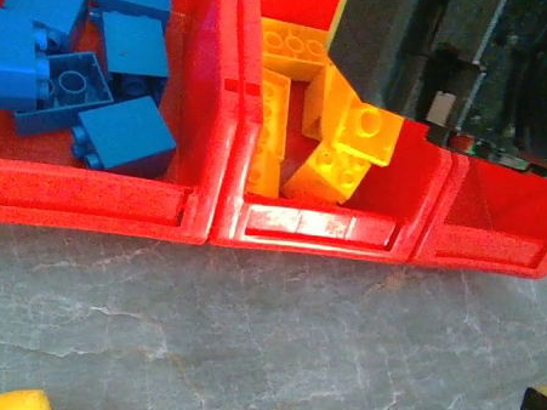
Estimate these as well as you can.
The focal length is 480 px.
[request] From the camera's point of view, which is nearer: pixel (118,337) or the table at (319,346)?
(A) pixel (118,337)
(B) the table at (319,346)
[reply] (A)
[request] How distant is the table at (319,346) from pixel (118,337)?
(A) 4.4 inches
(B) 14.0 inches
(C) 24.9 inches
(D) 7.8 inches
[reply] (A)
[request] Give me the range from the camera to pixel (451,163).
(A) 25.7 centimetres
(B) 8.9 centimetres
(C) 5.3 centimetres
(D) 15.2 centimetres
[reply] (A)
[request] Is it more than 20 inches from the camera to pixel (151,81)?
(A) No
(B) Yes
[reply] (A)
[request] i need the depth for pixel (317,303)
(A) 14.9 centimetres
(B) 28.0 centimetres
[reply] (B)
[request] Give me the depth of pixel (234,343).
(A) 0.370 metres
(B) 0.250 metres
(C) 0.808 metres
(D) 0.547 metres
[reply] (B)
